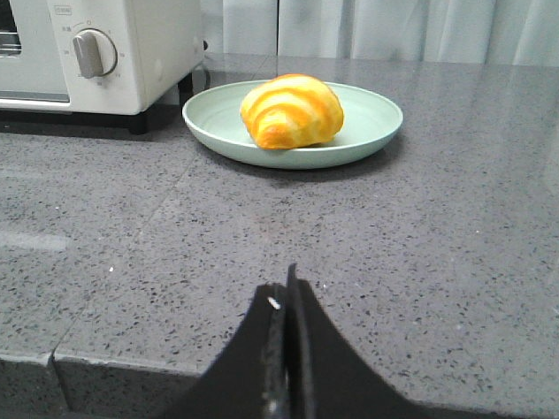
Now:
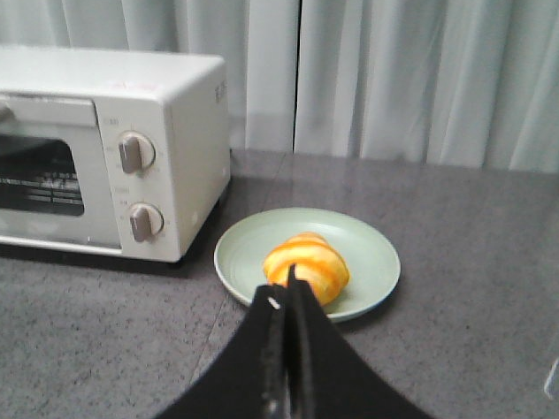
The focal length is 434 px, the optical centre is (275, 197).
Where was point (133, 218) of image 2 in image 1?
[76, 41]
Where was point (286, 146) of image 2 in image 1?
[268, 49]
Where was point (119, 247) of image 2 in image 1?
[67, 99]
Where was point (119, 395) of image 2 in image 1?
[59, 231]
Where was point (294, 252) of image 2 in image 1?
[277, 83]
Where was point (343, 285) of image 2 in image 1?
[337, 128]
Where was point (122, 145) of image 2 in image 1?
out of view
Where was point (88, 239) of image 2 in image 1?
[29, 91]
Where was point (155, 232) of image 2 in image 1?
[107, 69]
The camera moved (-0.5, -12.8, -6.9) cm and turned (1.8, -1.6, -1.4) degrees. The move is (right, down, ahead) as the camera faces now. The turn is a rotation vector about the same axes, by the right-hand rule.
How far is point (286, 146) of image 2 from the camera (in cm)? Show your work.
In image 1: (268, 49)
Lens distortion: small
Without the rotation = (268, 49) rotated by (-1.8, 1.6, 1.4) degrees = (284, 64)
Shift in y = 64 - 146 = -82 px
Pixels from centre = 64 - 197 = -133 px
Depth = (focal length * move down - pixels from centre * move ahead) / shift = (434 * (-12.8) - (-133) * (-6.9)) / (-82) = (-5555.2 - 917.7) / (-82) = -6472.9 / (-82) = 78.9 cm
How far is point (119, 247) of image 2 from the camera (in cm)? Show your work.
In image 1: (67, 99)
Lens distortion: small
Without the rotation = (67, 99) rotated by (-1.8, 1.6, 1.4) degrees = (85, 110)
Shift in y = 110 - 247 = -137 px
Pixels from centre = 110 - 197 = -87 px
Depth = (focal length * move down - pixels from centre * move ahead) / shift = (434 * (-12.8) - (-87) * (-6.9)) / (-137) = (-5555.2 - 600.3) / (-137) = -6155.5 / (-137) = 44.9 cm
